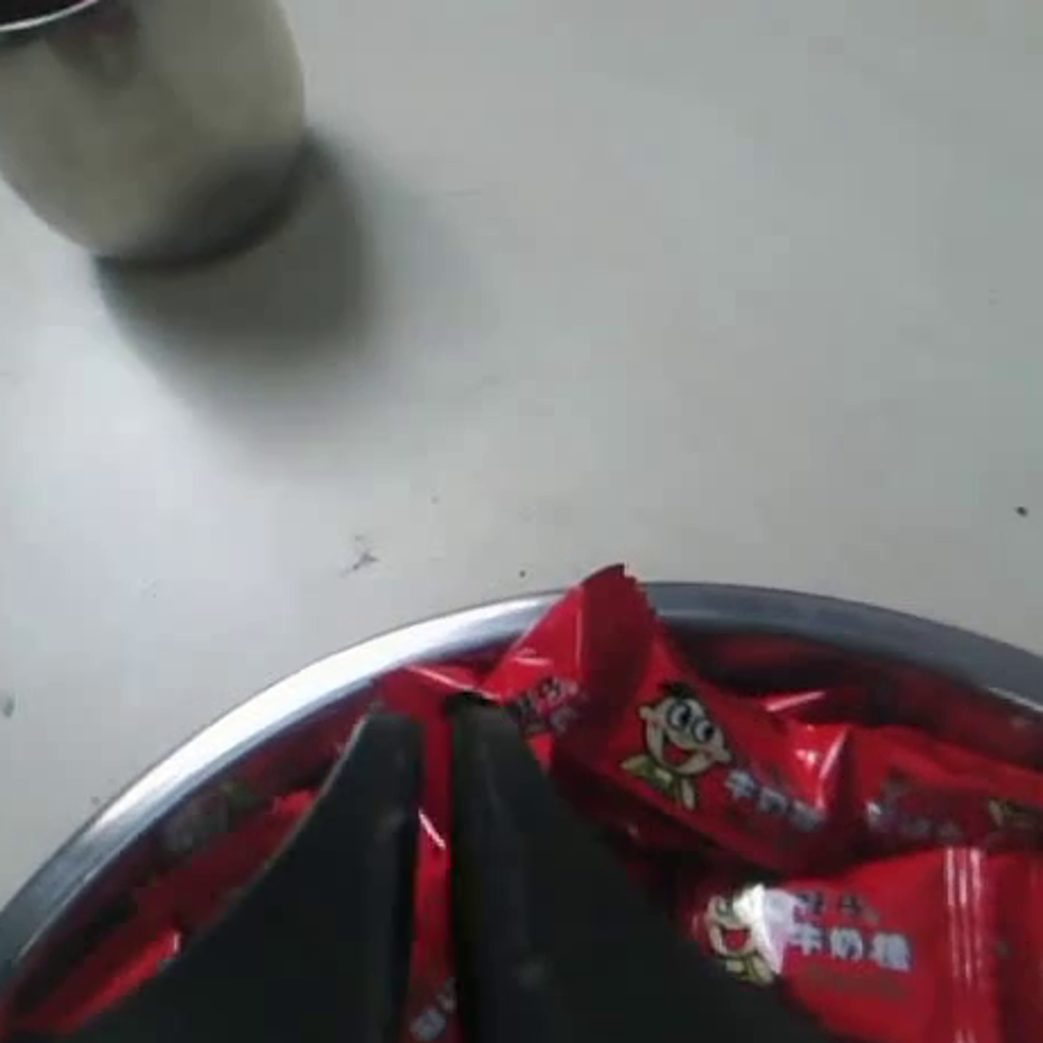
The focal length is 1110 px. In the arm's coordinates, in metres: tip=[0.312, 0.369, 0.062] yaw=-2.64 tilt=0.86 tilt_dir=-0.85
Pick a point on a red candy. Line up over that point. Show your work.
Red candy: pixel (881, 949)
Where the gripper would land: (541, 893)
Gap right in the picture ≈ 0.047 m
Gap up in the picture ≈ -0.012 m
Picture right, in the arm's axes = (cos(yaw), sin(yaw)) = (cos(-2.64), sin(-2.64)) = (-0.877, -0.481)
Picture up, in the arm's axes = (-sin(yaw), cos(yaw)) = (0.481, -0.877)
Move = gap right × picture right + gap up × picture up = 0.047 × (-0.877, -0.481) + (-0.012) × (0.481, -0.877) = (-0.047, -0.012) m
New position = tip + move = (0.312, 0.369) + (-0.047, -0.012) = (0.265, 0.357) m
Length of the move = √((-0.047)² + (-0.012)²) = 0.049 m
Lined up already (within 0.02 m)? 0.049 ≥ 0.02, so no
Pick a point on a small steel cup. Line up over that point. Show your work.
Small steel cup: pixel (141, 123)
Where the gripper would land: (541, 893)
Gap right in the picture ≈ -0.071 m
Gap up in the picture ≈ 0.145 m
Picture right, in the arm's axes = (cos(yaw), sin(yaw)) = (cos(-2.64), sin(-2.64)) = (-0.877, -0.481)
Picture up, in the arm's axes = (-sin(yaw), cos(yaw)) = (0.481, -0.877)
Move = gap right × picture right + gap up × picture up = -0.071 × (-0.877, -0.481) + 0.145 × (0.481, -0.877) = (0.132, -0.093) m
New position = tip + move = (0.312, 0.369) + (0.132, -0.093) = (0.444, 0.276) m
Length of the move = √(0.132² + (-0.093)²) = 0.161 m
Lined up already (within 0.02 m)? 0.161 ≥ 0.02, so no
